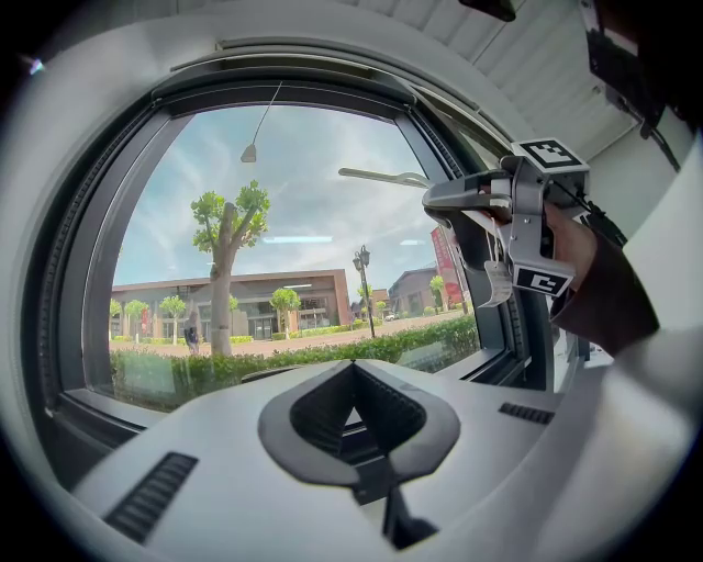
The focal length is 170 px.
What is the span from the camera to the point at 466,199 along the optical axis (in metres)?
0.15

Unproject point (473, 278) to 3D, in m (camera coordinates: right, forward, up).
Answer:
(0.248, 0.292, 0.001)

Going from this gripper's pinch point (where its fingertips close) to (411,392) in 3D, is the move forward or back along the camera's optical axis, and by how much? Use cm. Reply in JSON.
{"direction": "back", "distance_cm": 4.6}

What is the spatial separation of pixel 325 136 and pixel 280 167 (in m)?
0.17

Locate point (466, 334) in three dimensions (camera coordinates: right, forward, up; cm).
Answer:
(22.9, 28.5, -11.2)

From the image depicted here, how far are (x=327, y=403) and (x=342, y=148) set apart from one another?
48.5cm

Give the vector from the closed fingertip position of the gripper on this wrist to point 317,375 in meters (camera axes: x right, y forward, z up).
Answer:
(-0.027, -0.026, -0.001)

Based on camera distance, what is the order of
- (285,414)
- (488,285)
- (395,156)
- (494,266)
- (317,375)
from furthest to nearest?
(395,156) → (488,285) → (494,266) → (317,375) → (285,414)

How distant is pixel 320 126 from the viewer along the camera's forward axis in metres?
0.36

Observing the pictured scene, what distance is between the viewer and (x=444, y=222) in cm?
20.2

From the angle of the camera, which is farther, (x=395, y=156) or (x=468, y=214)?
(x=395, y=156)

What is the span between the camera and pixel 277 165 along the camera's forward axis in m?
0.30

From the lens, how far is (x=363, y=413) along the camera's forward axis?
9.0cm

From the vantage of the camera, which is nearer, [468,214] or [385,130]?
[468,214]

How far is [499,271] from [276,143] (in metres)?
0.48

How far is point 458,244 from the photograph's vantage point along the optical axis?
0.18 meters

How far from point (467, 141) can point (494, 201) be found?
0.40m

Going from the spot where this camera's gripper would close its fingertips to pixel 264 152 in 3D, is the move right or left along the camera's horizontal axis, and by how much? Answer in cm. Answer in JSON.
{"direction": "left", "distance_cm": 20.5}

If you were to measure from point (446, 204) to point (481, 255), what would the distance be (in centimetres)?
7.4

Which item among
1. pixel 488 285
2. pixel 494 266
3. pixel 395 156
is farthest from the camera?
pixel 395 156

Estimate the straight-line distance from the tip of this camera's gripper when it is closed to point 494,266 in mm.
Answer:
153

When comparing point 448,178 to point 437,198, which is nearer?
point 437,198

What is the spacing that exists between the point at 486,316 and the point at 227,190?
0.56 meters

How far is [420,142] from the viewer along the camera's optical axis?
374 mm

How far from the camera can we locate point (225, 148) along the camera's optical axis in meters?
0.27

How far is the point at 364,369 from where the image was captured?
0.298ft

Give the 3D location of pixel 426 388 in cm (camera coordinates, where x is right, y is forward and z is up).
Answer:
(3.5, 6.6, -5.2)
